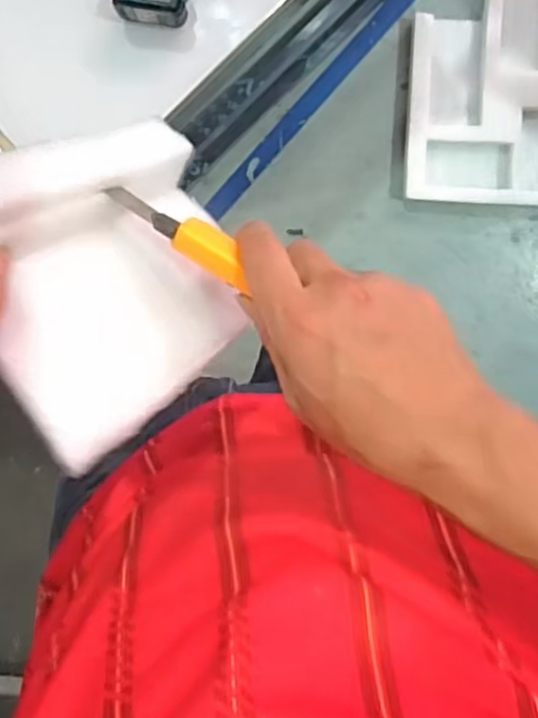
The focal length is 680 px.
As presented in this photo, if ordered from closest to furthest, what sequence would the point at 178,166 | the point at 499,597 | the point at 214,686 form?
the point at 214,686 < the point at 499,597 < the point at 178,166

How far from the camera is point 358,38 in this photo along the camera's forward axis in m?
1.269

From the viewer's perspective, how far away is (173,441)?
513 mm

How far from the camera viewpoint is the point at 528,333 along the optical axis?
1.386 meters

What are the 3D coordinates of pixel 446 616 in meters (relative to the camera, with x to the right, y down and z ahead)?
(0.073, 0.103, 0.336)

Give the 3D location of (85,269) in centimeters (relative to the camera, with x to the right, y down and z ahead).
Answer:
(-10.1, -5.0, 36.5)

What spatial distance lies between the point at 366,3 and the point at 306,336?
110.6 cm

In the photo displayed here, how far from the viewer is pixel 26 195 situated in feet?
1.027

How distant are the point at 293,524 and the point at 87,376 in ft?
0.420

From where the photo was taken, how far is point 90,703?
12.84 inches

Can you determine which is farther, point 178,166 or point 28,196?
point 178,166

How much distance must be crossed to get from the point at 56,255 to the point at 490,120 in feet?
3.708

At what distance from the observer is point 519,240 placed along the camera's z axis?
1337 mm

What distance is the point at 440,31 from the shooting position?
1245 millimetres

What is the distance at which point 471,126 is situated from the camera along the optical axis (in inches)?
50.58

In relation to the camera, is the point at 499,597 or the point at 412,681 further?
the point at 499,597

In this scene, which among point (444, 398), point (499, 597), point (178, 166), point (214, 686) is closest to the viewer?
point (214, 686)

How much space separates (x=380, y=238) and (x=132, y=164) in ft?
3.326

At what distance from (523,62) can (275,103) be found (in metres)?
0.459

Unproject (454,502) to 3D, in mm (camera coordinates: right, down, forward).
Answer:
(79, 58, 338)

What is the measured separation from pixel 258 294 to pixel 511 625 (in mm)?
187

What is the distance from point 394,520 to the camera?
1.329 ft

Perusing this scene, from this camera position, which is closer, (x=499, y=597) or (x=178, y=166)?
(x=499, y=597)
